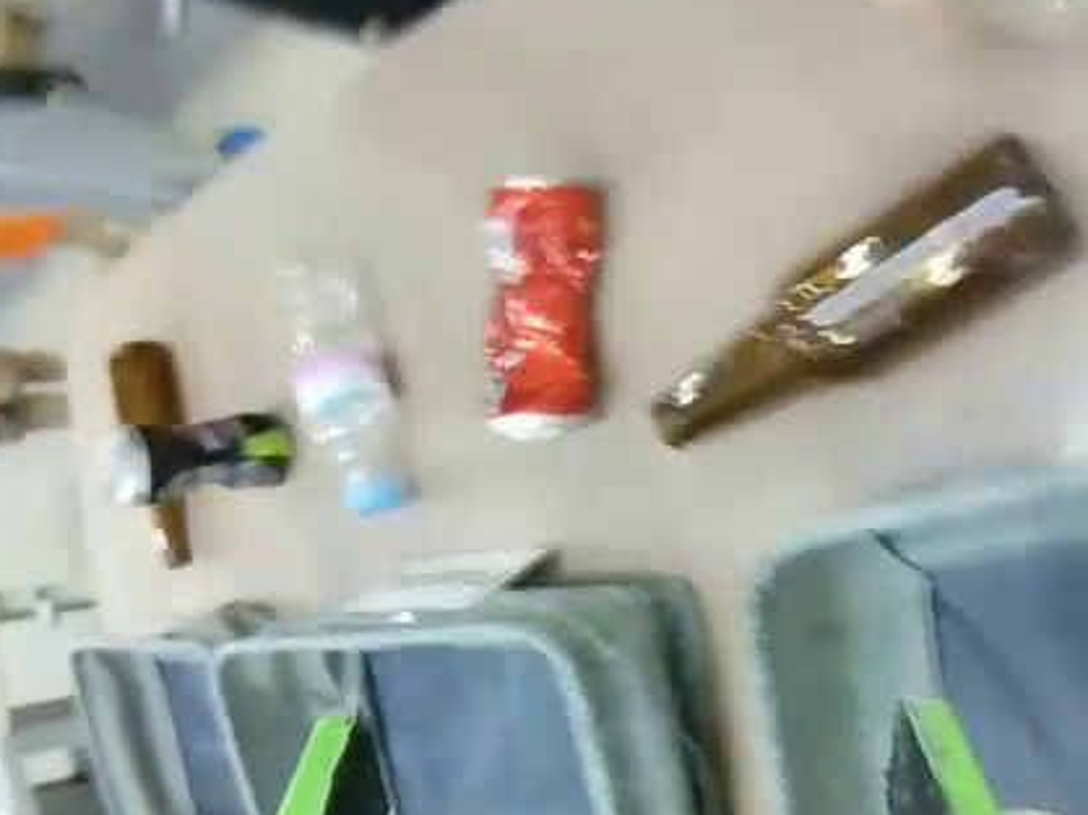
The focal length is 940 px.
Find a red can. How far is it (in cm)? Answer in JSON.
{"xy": [545, 303], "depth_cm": 45.0}
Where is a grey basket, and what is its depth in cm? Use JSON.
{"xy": [842, 602], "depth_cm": 37.7}
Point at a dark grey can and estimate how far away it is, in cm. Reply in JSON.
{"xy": [206, 459], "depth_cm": 59.6}
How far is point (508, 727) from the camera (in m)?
0.523
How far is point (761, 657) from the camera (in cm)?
33.2
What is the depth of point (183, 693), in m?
0.771
